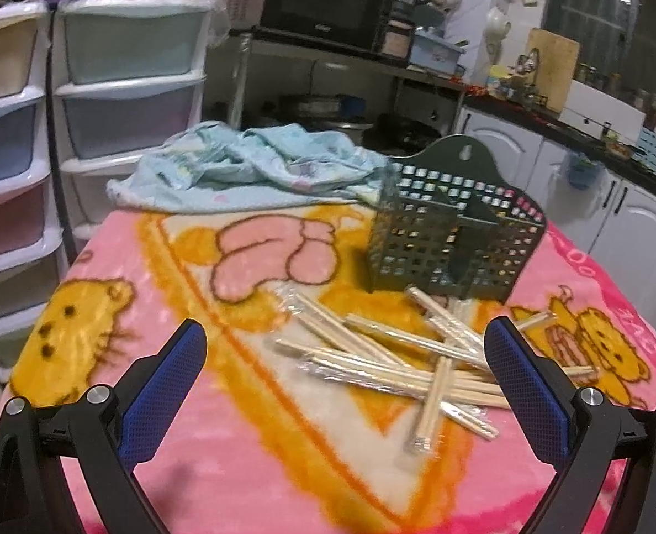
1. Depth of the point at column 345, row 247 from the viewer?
40.1 centimetres
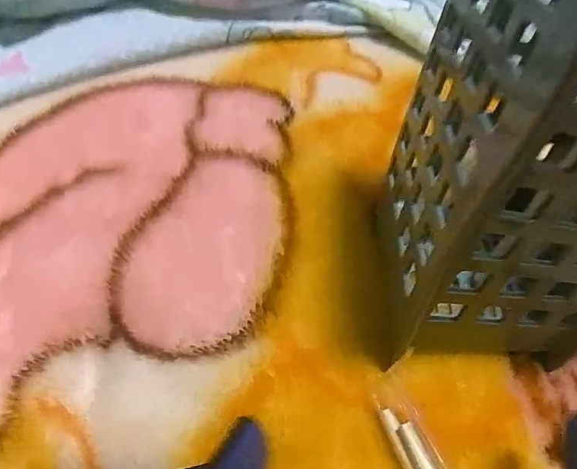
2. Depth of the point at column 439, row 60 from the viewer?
11.8 centimetres
